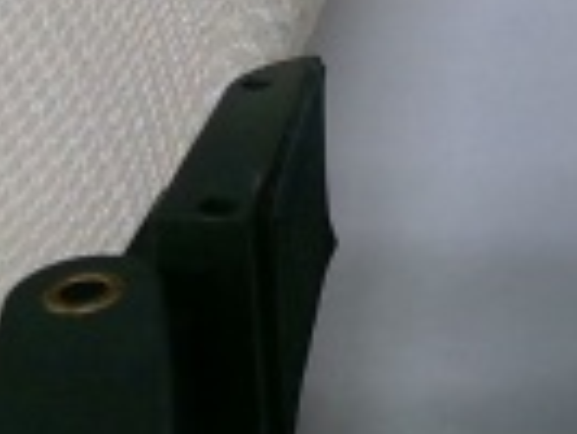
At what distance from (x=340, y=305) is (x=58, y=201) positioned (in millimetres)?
50

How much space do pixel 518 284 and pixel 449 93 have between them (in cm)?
3.7

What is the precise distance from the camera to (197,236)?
0.245 feet

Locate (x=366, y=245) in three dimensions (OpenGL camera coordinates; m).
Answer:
(0.012, -0.004, -0.142)

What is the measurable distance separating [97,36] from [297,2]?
0.04 metres

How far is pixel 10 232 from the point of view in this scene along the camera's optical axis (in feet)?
0.51

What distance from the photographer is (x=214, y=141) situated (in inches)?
3.43

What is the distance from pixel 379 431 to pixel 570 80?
65mm

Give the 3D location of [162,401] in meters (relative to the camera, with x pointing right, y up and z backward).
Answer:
(-0.007, -0.011, -0.063)

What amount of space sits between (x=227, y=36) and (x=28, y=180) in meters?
0.04

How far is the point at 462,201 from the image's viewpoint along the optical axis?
14.2cm

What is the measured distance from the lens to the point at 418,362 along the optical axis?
131 millimetres

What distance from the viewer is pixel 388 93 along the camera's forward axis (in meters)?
0.16

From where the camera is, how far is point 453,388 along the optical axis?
12.8 centimetres

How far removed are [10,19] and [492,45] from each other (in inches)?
3.57

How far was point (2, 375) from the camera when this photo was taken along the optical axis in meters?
0.07

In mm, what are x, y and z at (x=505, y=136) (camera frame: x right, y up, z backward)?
(35, 13, -147)

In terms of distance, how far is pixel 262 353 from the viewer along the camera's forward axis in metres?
0.08
